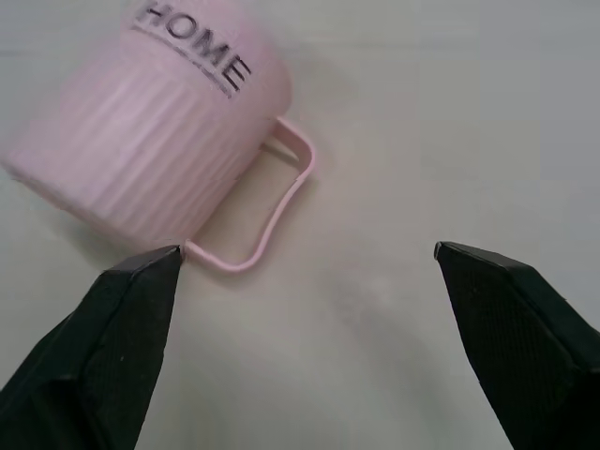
The real-world distance between pixel <524, 281> and pixel <375, 336> is approximately 7.4 centimetres.
The estimated distance from pixel <492, 282> to pixel <400, 373> is 6.0 centimetres.
The estimated depth of pixel <400, 373> from the camera is 12.2 centimetres.
When pixel <524, 281> and pixel <250, 71> are compared by distance to the camera, the closer is pixel <524, 281>.
